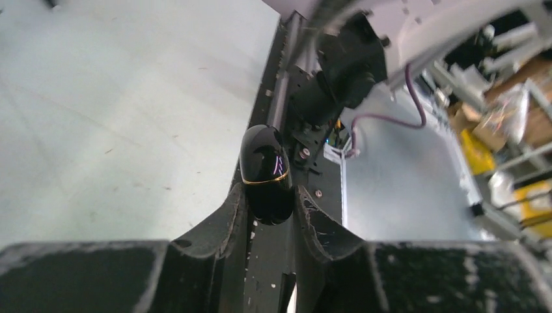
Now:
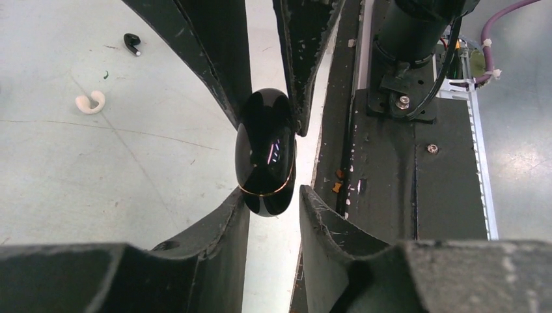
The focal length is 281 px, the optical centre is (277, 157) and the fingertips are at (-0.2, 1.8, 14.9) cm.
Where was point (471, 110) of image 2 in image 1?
[342, 173]
